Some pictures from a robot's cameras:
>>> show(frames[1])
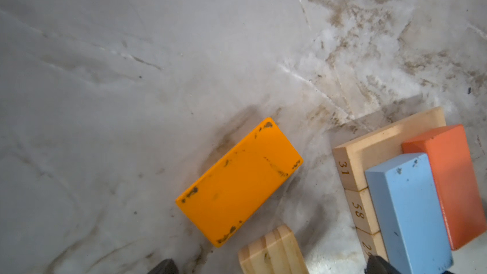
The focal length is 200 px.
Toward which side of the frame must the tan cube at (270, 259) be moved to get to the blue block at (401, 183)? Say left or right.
right
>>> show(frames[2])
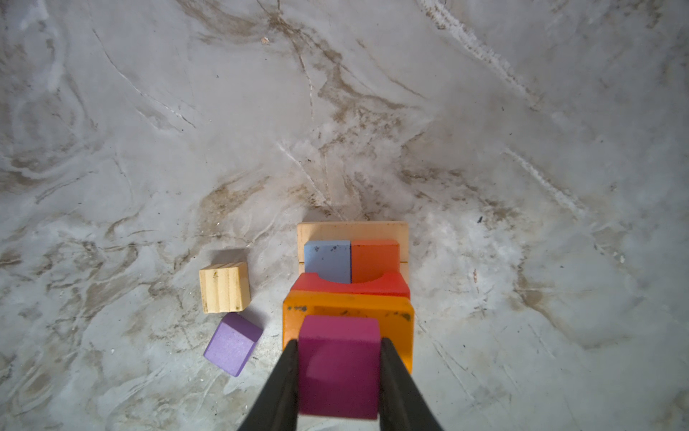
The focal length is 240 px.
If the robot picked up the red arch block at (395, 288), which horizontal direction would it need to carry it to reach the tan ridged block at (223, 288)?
left
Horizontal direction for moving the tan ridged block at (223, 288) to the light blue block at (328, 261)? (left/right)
right
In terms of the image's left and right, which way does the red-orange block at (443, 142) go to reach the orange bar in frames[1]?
left
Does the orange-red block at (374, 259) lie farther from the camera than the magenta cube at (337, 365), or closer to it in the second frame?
farther
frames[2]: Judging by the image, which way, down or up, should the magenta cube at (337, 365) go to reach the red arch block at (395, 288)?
up
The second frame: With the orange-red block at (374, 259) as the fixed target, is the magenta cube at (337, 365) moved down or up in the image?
up
